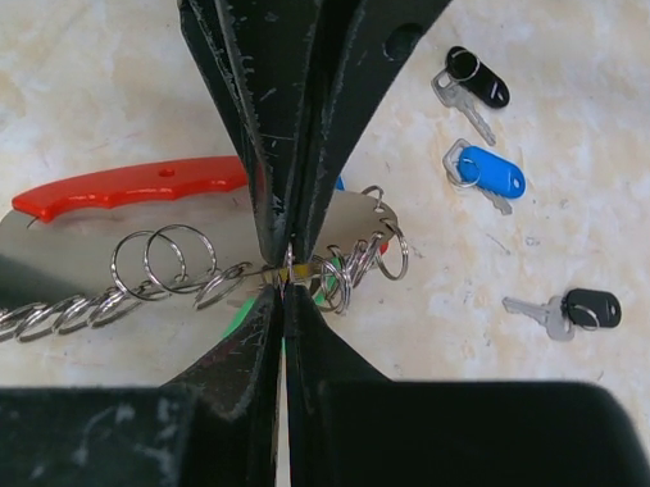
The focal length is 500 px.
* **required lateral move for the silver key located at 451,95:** right
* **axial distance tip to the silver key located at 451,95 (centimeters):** 16.4
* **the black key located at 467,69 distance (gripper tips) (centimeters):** 20.4
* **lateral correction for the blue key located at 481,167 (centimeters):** right 10.6
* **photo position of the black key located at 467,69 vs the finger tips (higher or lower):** higher
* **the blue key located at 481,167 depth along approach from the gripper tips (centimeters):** 12.6
